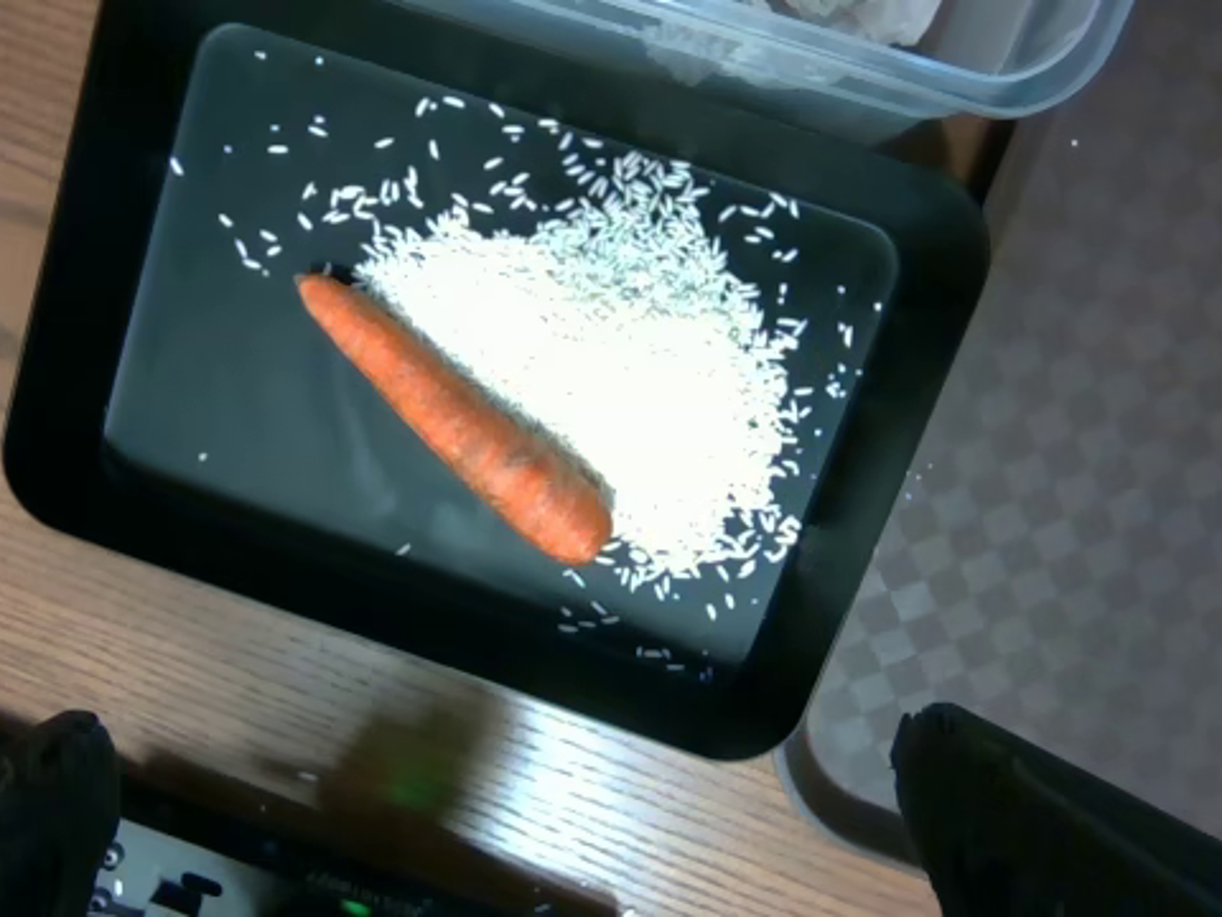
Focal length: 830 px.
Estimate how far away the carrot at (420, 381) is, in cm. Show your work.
Actual size ≈ 13.2 cm
Opposite edges: (308, 276), (600, 549)
Apparent size = √((600 - 308)² + (549 - 276)²) = 400 px
Depth = focal length · actual size / apparent size = 830 · 13.2 / 400 = 27.4 cm
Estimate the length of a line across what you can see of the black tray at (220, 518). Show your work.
Actual size ≈ 28.0 cm
Opposite edges: (57, 210), (895, 490)
Apparent size = √((895 - 57)² + (490 - 210)²) = 884 px
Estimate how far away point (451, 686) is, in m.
0.305
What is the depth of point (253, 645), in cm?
31.0
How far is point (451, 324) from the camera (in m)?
0.282
